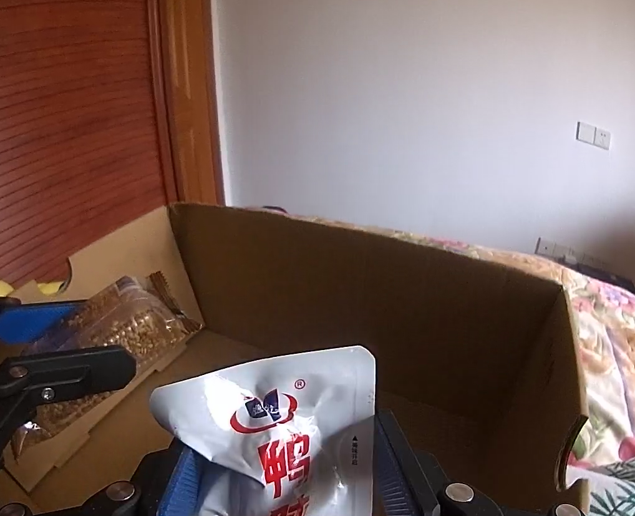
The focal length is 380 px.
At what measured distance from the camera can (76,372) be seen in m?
0.112

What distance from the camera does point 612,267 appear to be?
1.530 metres

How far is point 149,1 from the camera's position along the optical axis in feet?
2.802

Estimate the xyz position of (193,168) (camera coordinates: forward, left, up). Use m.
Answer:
(1.961, 0.653, 0.496)

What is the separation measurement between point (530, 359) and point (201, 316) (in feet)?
0.899

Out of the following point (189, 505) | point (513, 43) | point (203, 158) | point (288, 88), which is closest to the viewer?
point (189, 505)

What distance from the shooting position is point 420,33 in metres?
1.491

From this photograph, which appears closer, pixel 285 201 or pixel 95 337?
pixel 95 337

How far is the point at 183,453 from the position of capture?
0.274ft

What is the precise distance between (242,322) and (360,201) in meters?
1.728

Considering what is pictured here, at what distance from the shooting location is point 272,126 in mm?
1981

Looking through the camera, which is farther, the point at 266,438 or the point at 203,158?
the point at 203,158

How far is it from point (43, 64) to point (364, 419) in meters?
0.974

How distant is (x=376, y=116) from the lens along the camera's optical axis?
1.755 metres

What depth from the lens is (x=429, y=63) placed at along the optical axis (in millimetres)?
1542

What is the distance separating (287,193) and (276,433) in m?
2.083

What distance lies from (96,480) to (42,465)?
4.4cm

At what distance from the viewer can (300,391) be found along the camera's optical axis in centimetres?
10.1

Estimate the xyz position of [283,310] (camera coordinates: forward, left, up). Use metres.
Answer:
(0.293, 0.026, -0.040)

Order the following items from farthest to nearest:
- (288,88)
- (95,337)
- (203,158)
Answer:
(203,158), (288,88), (95,337)

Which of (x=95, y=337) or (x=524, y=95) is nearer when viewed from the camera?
(x=95, y=337)

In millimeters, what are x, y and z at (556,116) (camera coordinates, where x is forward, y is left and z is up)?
(1401, -1065, 670)

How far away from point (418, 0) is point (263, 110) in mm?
996
